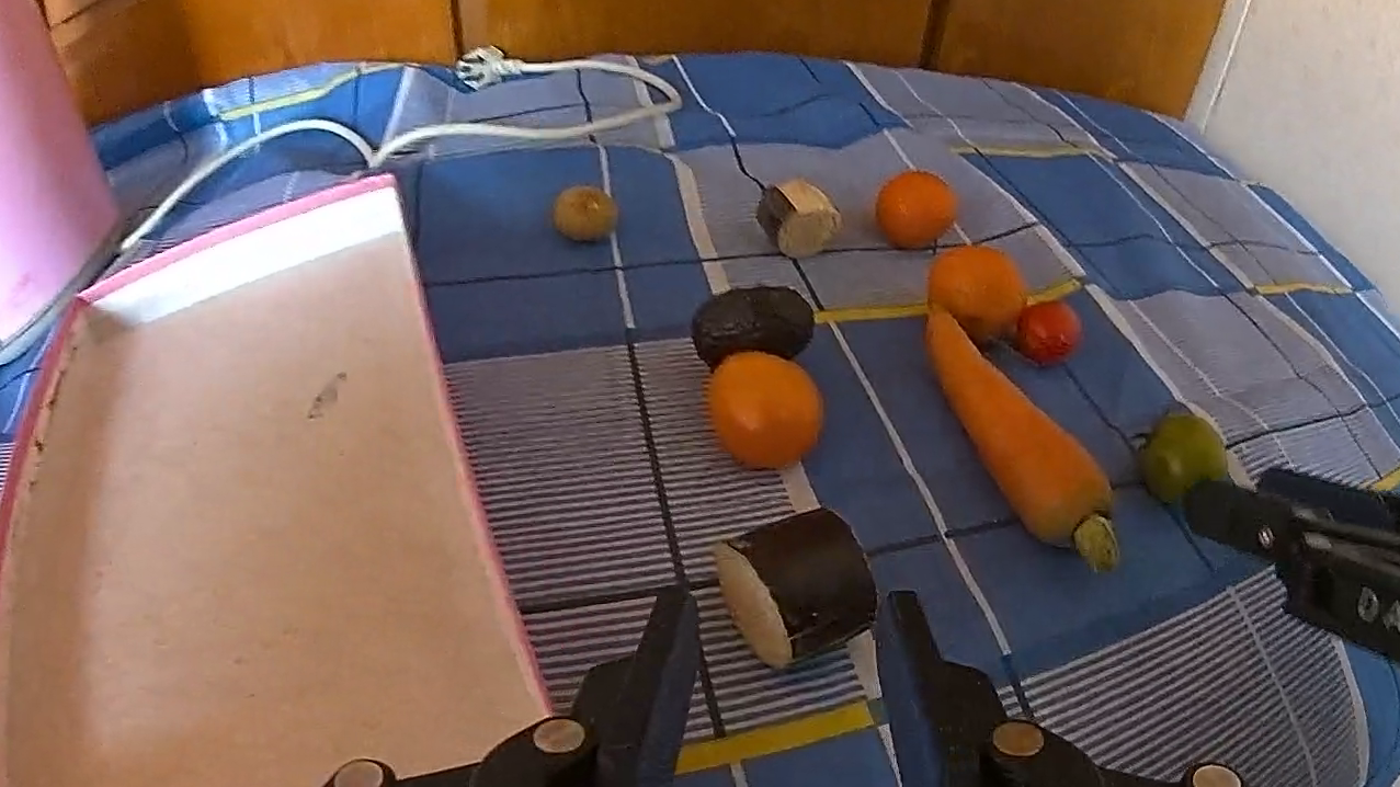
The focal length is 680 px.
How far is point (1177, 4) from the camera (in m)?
0.526
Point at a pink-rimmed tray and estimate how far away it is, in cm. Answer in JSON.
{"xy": [241, 500], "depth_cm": 16.6}
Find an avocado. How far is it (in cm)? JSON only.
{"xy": [751, 323], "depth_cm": 21.1}
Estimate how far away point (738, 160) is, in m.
0.342
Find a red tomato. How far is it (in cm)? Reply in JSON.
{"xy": [1047, 330], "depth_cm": 25.1}
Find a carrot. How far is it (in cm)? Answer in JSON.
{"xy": [1014, 434], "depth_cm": 20.4}
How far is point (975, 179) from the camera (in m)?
0.351
